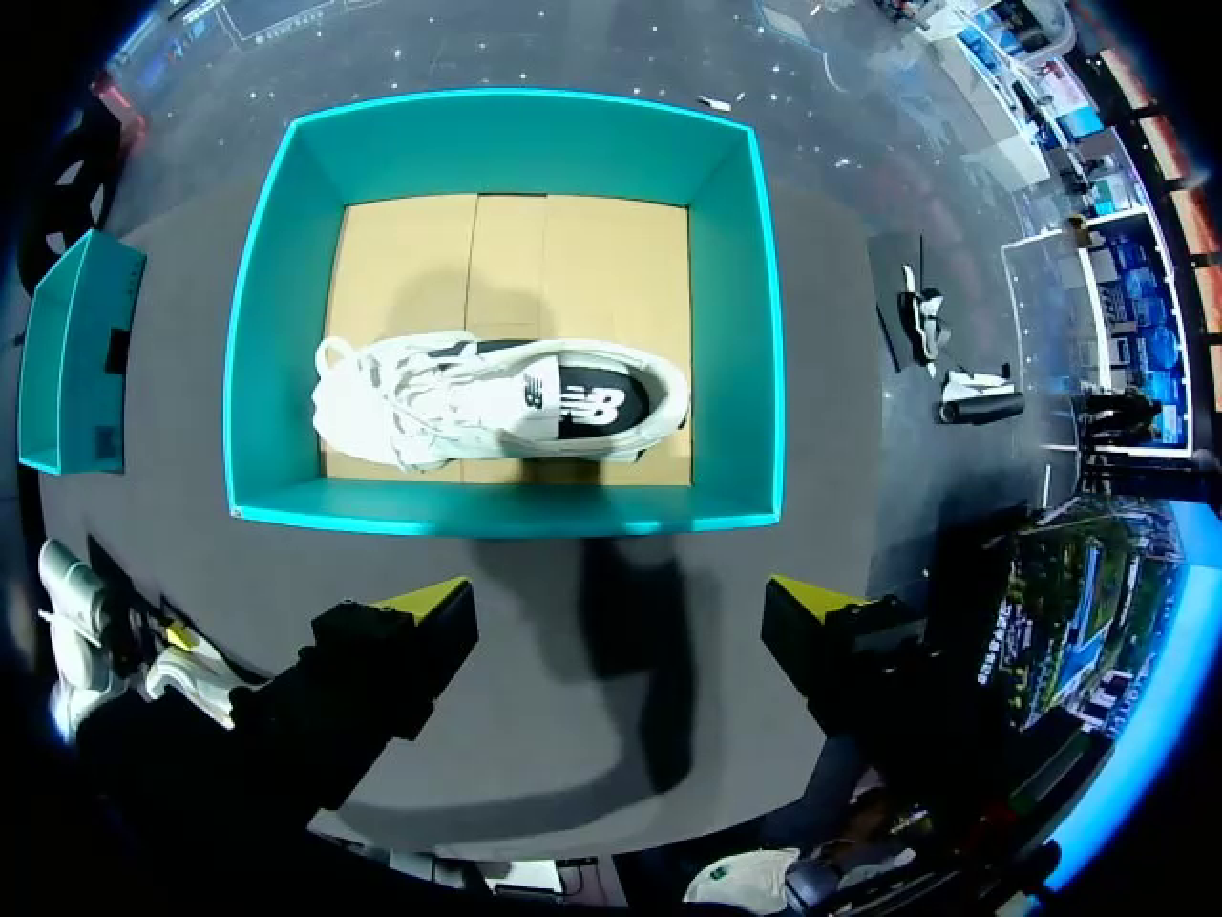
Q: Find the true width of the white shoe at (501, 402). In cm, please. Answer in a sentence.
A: Measured across, the white shoe at (501, 402) comes to 7.1 cm.
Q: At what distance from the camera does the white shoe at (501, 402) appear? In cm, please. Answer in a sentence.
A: From the viewpoint of this photo, the white shoe at (501, 402) is 24.7 cm away.
